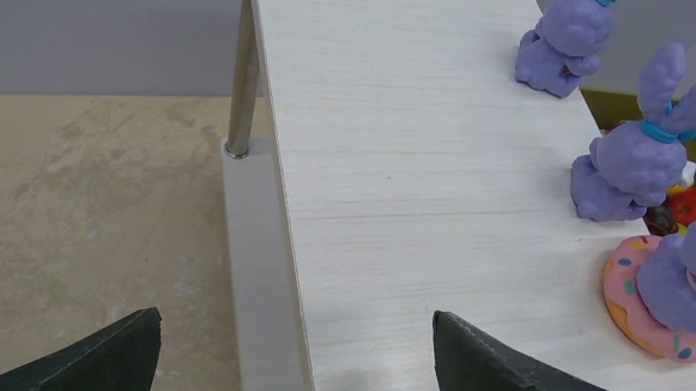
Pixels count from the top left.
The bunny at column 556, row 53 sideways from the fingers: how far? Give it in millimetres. right: 143 millimeters
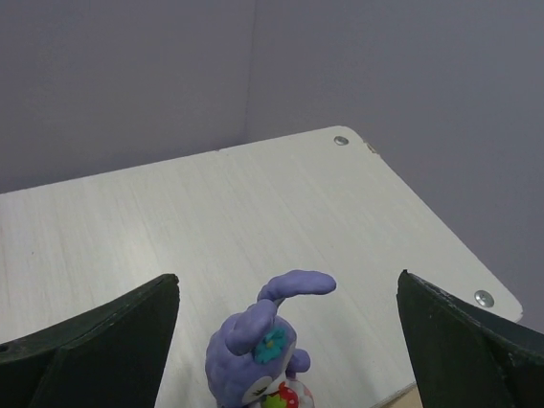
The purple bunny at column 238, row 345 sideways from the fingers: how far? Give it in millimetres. left: 13 millimeters
